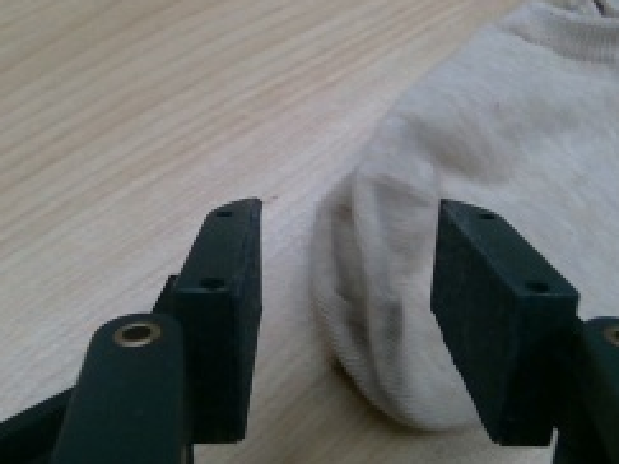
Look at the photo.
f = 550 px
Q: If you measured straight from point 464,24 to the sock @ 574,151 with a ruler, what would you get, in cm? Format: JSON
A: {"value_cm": 6.2}
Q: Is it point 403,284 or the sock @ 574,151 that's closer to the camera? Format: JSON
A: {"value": "point 403,284"}
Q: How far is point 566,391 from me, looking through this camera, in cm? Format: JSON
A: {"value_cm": 7.2}
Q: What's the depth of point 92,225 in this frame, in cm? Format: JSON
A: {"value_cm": 14.9}
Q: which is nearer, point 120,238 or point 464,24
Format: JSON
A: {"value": "point 120,238"}
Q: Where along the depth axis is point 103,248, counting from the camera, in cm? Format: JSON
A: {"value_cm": 14.6}
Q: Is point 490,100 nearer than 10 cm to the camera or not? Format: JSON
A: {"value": false}
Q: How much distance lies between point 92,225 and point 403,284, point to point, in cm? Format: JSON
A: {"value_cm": 8.6}
